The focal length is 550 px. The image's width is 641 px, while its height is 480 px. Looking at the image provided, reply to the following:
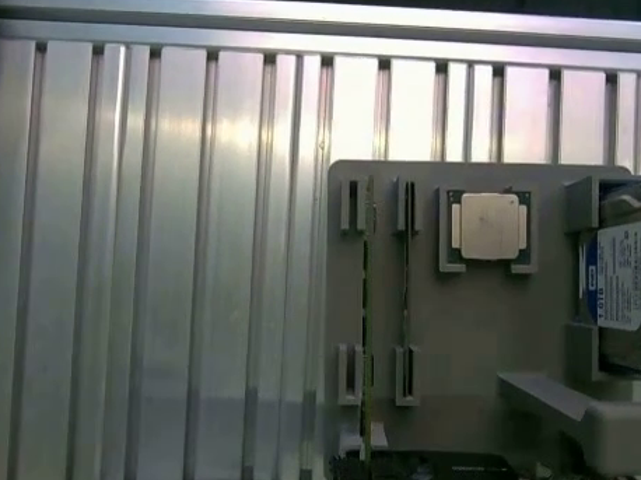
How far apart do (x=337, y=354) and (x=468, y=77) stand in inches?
8.32

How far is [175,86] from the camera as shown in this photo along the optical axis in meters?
0.390

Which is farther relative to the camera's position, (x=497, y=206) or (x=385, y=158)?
(x=385, y=158)

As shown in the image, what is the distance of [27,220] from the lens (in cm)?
38.5

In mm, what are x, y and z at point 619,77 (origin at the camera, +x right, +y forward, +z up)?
(210, 383, 114)

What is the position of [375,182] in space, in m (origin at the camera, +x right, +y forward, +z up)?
(0.037, 0.374, 0.038)

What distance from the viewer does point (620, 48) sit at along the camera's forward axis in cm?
38.8

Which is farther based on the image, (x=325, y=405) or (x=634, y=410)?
(x=325, y=405)

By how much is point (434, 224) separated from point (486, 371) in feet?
0.342

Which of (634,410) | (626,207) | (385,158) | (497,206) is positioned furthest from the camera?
(385,158)

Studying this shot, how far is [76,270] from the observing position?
38.0cm

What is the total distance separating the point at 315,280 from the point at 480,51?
0.645 ft

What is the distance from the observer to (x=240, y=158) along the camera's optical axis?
0.385 meters

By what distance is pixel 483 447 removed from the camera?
0.355 meters

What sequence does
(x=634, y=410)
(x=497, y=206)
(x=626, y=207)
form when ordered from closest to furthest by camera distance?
(x=634, y=410) < (x=626, y=207) < (x=497, y=206)

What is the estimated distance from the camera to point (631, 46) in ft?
1.270

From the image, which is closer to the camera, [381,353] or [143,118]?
[381,353]

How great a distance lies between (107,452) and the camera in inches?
14.53

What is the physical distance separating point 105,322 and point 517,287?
0.917 ft

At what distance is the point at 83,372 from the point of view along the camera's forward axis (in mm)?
374

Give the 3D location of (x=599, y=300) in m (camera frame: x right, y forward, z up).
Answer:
(0.171, 0.328, -0.037)

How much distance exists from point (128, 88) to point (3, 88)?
8.7 centimetres

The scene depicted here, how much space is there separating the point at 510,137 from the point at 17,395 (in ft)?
1.250
